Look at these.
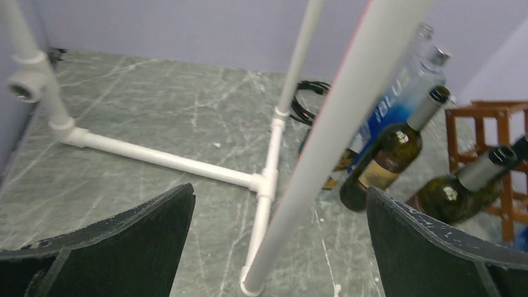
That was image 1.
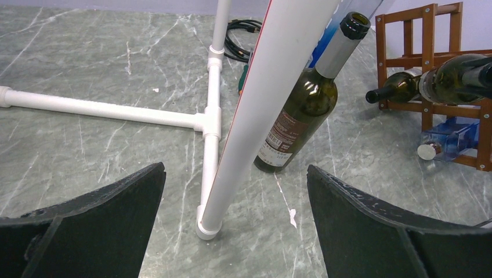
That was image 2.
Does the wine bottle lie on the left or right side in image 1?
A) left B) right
B
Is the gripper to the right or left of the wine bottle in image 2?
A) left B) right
A
